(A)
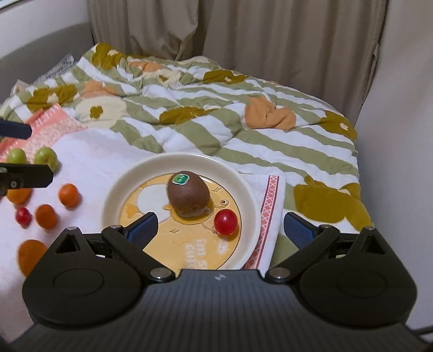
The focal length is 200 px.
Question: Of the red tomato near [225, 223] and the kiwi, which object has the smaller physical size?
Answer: The red tomato

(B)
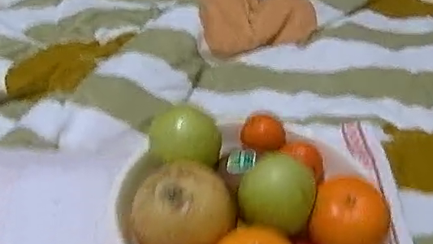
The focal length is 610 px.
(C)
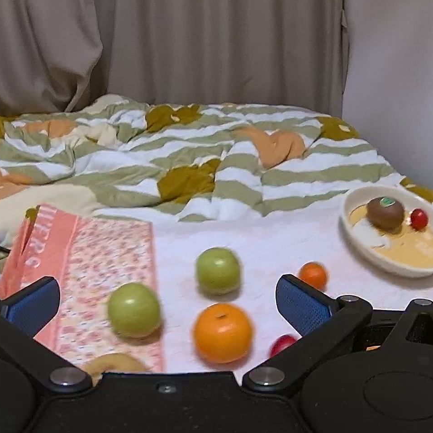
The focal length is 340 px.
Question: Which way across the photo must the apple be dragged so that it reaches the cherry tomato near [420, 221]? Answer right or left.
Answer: Right

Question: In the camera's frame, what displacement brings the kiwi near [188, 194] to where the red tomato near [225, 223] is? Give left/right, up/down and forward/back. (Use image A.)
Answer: Right by 43mm, then down by 32mm, then back by 7mm

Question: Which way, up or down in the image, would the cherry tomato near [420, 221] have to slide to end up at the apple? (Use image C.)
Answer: Down

